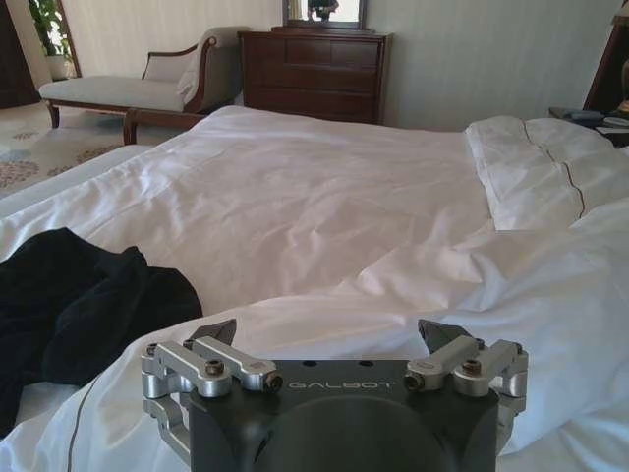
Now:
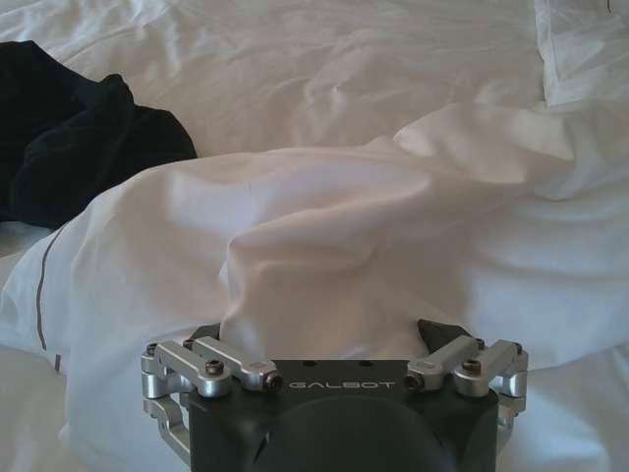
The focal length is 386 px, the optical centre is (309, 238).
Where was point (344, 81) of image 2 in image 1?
[320, 224]
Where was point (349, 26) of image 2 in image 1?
[320, 178]
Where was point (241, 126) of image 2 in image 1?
[237, 273]
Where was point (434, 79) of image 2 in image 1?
[396, 212]
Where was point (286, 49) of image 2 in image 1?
[270, 204]
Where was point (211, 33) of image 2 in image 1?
[207, 198]
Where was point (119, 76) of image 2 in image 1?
[136, 247]
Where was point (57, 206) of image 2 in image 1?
[82, 363]
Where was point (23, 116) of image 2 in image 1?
[54, 288]
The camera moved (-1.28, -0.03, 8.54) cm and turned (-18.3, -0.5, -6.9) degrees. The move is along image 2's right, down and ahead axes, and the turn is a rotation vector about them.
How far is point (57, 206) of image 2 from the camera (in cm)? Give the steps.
Same point in image 1: (82, 363)
Lens distortion: small
Without the rotation = (82, 363) rotated by (18.3, 0.5, 6.9) degrees = (90, 209)
Parallax in x = 90 − 57 = 33 px
Pixels from centre = 90 − 309 = -219 px
Depth = (focal length × move right − pixels from centre × move ahead) / parallax = (386 × (-1.28) − (-219) × 8.54) / 33 = (-494.08 − (-1870.26)) / 33 = 1376.18 / 33 = 41.7 cm
